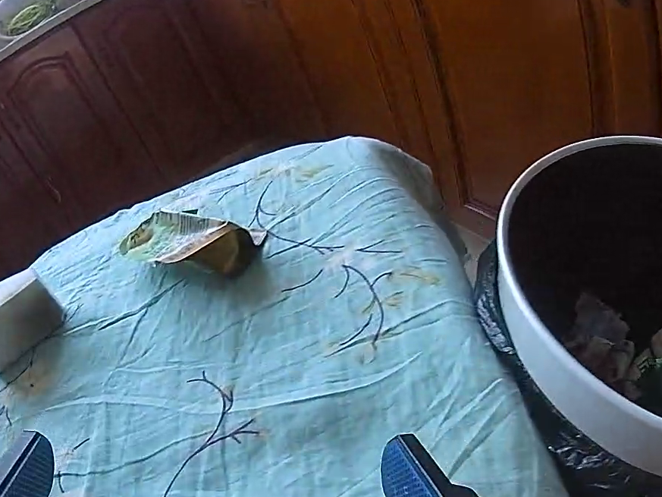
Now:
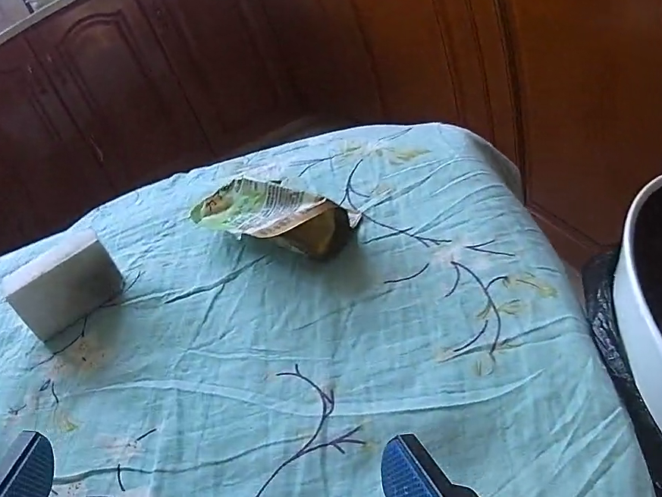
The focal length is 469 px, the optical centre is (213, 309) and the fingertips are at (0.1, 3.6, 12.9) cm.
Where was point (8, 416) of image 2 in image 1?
out of view
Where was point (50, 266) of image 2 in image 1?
out of view
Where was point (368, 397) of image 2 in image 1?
[262, 393]
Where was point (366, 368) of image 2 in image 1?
[261, 368]
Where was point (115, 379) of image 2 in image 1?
[57, 399]
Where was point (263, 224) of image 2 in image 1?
[173, 250]
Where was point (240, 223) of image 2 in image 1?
[157, 252]
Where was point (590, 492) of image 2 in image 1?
[467, 461]
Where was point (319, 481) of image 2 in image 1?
[219, 468]
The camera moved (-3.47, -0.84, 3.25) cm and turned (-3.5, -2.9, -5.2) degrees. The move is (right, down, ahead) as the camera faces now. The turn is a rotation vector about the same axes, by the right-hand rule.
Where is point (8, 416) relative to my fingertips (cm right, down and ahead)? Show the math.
Same point in image 1: out of view, so can't triangulate
Depth by eye ≈ 28.2 cm
Right of the camera ≈ -13.5 cm
Down from the camera ≈ 7.0 cm
Offset = (right, down, depth) - fingertips = (-13.5, 7.0, 28.2) - (0.1, 3.6, 12.9) = (-13.6, 3.4, 15.3) cm
Is that point where the fingertips would close? no
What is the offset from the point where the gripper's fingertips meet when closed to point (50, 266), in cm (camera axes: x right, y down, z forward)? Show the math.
Same point in image 1: out of view, so can't triangulate
Depth by eye ≈ 30.1 cm
Right of the camera ≈ -11.0 cm
Down from the camera ≈ -2.9 cm
Offset = (right, down, depth) - fingertips = (-11.0, -2.9, 30.1) - (0.1, 3.6, 12.9) = (-11.1, -6.5, 17.2) cm
Is that point where the fingertips would close? no
